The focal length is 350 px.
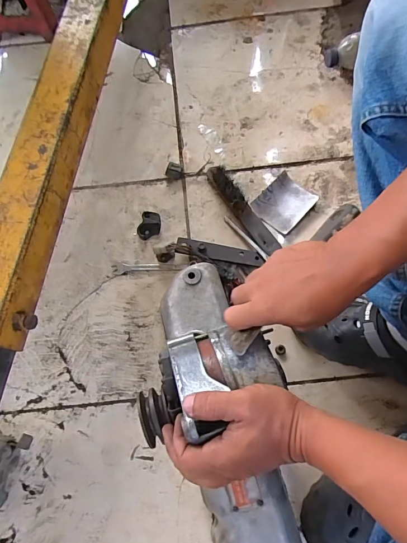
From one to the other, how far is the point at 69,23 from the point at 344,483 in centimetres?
73.3

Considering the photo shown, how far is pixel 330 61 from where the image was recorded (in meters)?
0.73

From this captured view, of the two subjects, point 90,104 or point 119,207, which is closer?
point 90,104

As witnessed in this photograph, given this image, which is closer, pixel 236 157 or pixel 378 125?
pixel 378 125

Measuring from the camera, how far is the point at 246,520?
0.44 meters

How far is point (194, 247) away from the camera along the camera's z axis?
2.020 feet

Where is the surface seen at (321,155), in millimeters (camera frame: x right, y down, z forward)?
(234, -230, 694)

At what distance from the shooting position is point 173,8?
82.6 cm

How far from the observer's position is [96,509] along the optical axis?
511 mm

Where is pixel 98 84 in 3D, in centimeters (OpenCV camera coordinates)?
(-18.5, -32.8, 61.3)

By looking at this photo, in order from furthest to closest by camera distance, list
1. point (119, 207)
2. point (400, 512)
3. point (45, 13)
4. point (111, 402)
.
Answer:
point (45, 13) > point (119, 207) > point (111, 402) > point (400, 512)

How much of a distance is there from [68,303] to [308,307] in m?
0.45

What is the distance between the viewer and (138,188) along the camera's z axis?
68.3cm

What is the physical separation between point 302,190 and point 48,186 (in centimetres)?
44.4

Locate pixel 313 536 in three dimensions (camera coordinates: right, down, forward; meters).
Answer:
(0.144, 0.346, 0.457)

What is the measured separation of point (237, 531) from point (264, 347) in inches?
9.98

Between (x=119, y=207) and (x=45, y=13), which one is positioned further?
(x=45, y=13)

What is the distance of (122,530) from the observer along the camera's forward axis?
1.645 feet

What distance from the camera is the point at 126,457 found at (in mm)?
535

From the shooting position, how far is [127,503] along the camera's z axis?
1.683 ft

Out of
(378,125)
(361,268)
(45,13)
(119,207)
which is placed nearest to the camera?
(361,268)

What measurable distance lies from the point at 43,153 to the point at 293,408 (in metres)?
0.47

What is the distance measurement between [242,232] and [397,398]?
1.205ft
